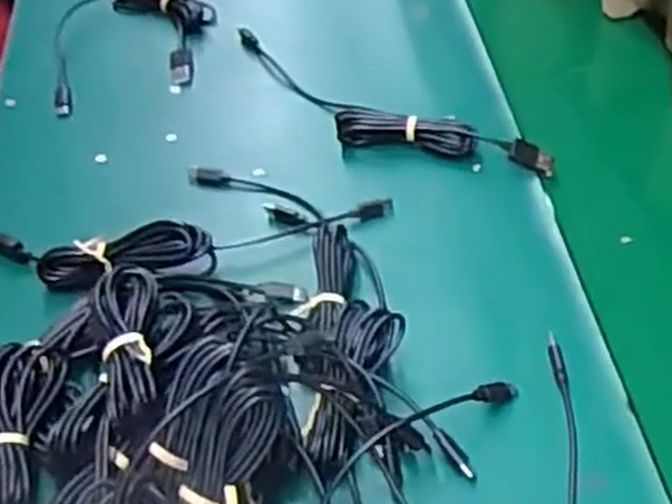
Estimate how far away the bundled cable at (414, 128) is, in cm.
58.9
